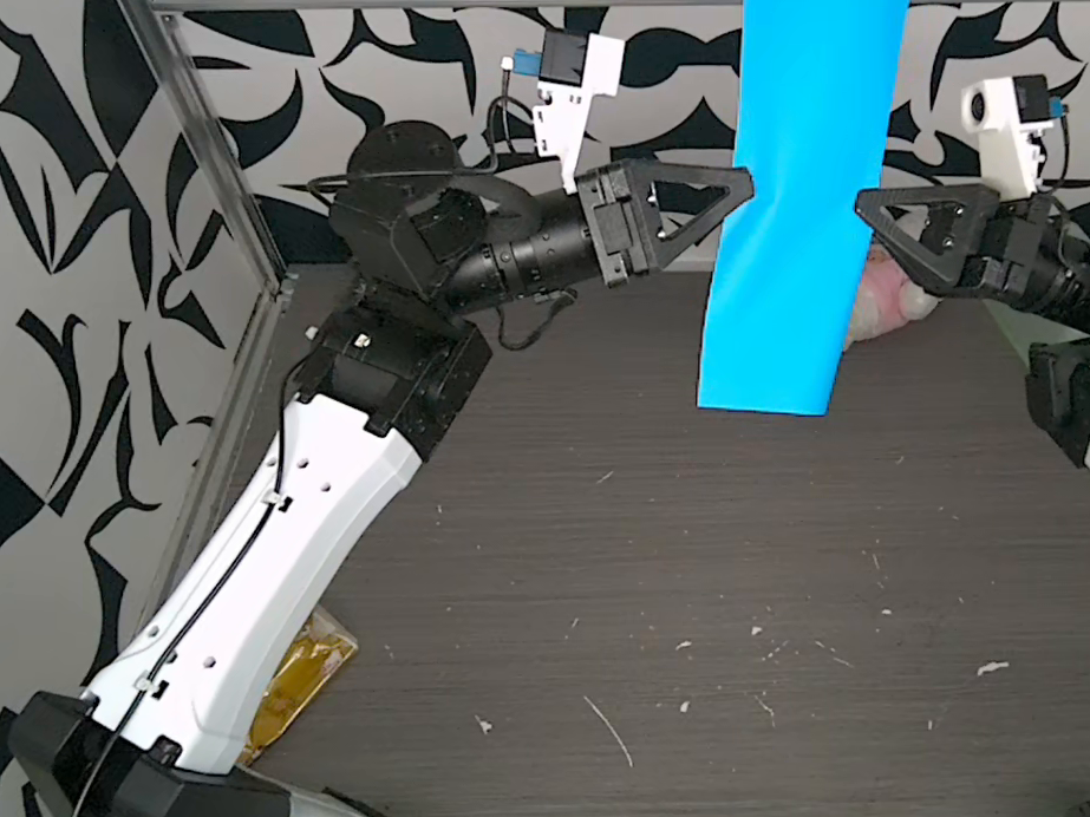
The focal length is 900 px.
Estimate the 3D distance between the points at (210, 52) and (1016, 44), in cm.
90.7
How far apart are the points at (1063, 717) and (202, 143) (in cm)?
113.6
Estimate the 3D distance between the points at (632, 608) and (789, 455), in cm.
25.3
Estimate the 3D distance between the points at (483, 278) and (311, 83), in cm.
67.5
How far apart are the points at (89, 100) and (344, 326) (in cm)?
59.3
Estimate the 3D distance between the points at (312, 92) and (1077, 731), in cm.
105.9
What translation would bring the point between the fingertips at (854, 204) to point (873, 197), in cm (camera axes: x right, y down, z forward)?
1.1, -0.4, -0.2
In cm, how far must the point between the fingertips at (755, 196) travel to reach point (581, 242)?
11.0
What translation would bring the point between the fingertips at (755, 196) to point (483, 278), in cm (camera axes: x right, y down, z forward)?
-15.8, 5.2, -2.8
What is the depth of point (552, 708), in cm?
86.0
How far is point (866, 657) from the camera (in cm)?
89.3
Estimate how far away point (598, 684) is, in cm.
87.9
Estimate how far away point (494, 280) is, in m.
0.51
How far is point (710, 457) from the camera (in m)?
1.04
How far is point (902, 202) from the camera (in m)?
0.56
